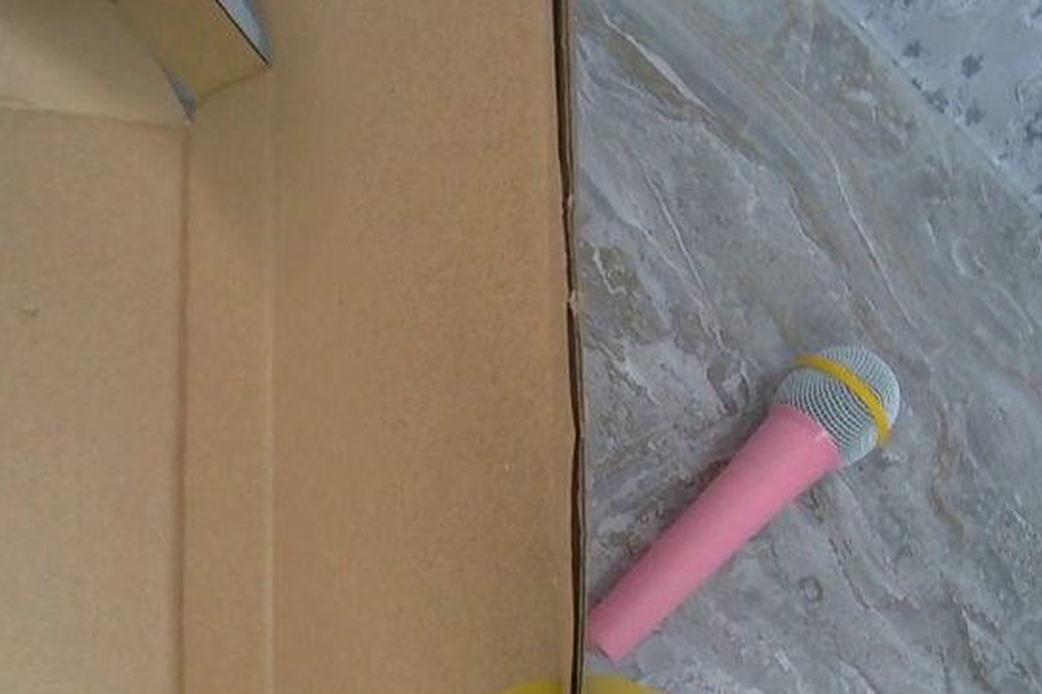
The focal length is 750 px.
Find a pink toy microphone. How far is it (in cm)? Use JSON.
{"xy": [835, 407], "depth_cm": 31.6}
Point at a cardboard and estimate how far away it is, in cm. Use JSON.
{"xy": [191, 490], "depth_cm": 27.5}
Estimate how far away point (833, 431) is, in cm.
31.6
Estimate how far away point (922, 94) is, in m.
0.417
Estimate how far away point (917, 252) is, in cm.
40.0
